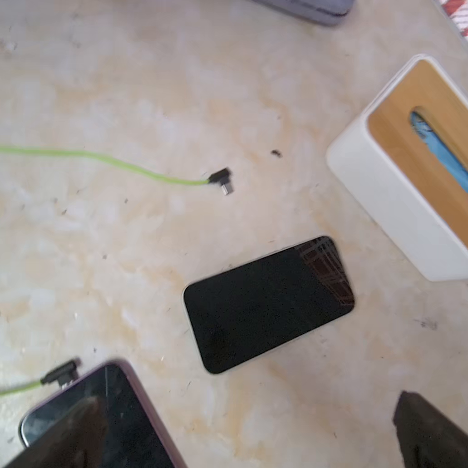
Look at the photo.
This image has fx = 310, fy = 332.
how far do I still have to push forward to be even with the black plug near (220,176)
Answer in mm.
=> approx. 212 millimetres
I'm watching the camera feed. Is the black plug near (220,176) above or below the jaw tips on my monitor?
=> above
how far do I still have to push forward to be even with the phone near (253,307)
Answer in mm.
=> approx. 149 millimetres
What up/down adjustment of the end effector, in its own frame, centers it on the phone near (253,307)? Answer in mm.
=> down 67 millimetres
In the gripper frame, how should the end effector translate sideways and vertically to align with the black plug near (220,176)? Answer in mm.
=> left 26 millimetres; up 20 millimetres
